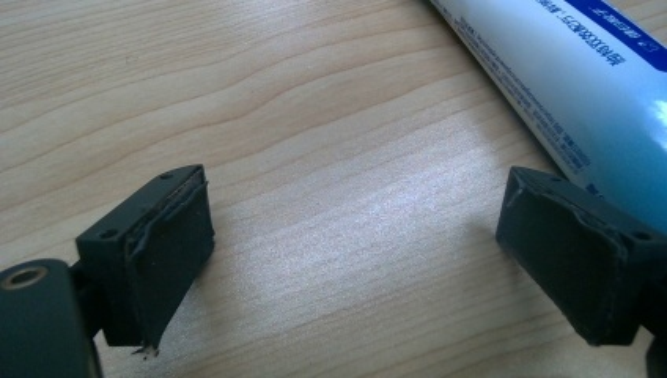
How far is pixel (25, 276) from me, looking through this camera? 6.0 centimeters
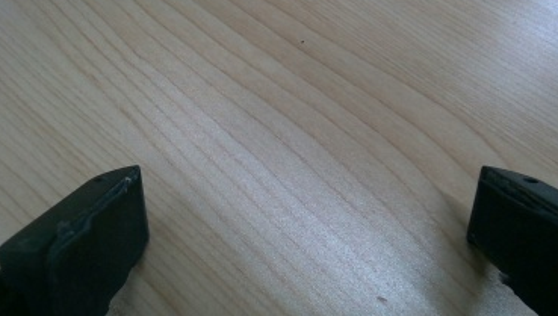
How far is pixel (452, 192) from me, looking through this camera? 10.3 centimeters
